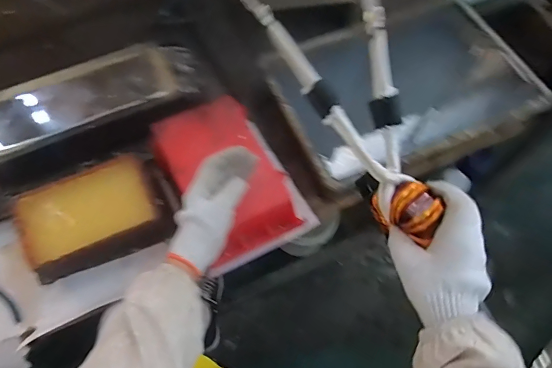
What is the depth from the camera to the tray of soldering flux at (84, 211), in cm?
63.2
